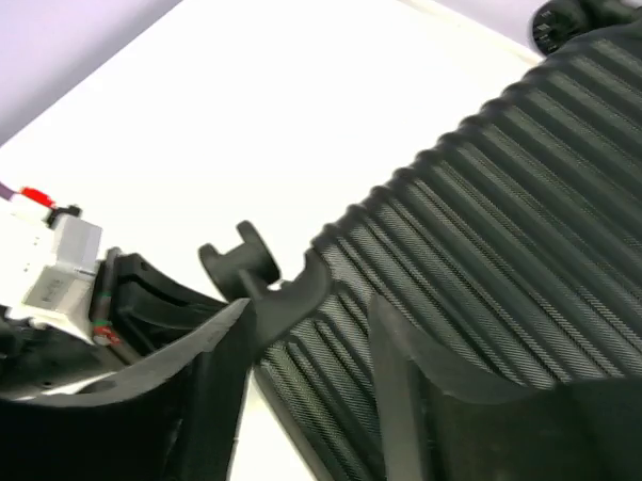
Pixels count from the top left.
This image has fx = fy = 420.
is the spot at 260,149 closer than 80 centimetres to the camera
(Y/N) Y
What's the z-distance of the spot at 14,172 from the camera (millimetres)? 611
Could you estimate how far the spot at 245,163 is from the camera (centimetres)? 56.2
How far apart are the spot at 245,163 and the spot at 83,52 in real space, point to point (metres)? 0.377
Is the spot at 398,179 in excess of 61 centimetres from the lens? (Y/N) N
